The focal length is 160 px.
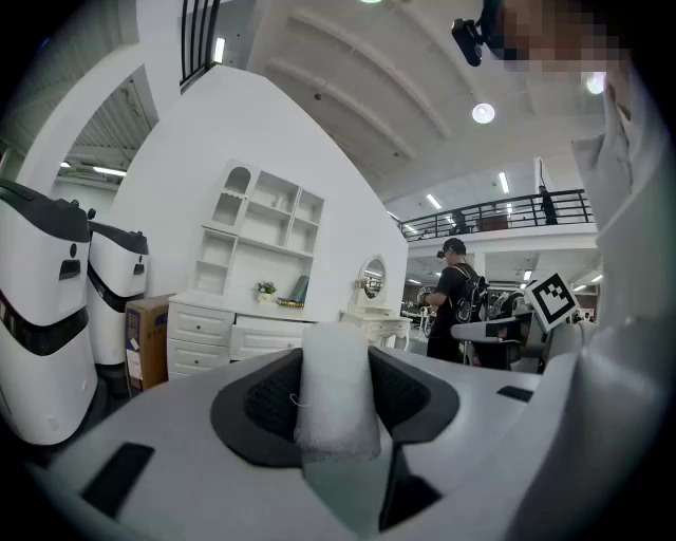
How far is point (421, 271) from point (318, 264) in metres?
5.074

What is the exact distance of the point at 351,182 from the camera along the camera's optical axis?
2.074m

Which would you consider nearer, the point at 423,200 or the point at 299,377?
the point at 299,377

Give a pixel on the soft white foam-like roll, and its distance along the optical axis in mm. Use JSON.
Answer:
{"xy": [335, 390], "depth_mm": 85}

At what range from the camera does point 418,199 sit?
5.246m

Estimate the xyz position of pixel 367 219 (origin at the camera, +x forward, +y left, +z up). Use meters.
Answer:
(2.247, -0.460, 0.768)

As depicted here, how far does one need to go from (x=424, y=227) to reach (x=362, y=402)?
5.852m

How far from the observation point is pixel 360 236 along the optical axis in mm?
2168

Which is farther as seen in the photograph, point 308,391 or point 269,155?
point 269,155

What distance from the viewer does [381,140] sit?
166.57 inches

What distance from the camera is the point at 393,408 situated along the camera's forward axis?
74 millimetres

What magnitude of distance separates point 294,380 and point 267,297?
4.398ft

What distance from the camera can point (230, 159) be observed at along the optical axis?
3.470 feet

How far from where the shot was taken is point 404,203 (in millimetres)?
5664

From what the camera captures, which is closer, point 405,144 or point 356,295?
point 356,295

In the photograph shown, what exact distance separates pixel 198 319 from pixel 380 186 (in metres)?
6.596

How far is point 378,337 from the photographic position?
173.8cm

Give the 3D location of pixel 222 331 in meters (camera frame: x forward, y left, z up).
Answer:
(0.795, 0.669, -0.354)
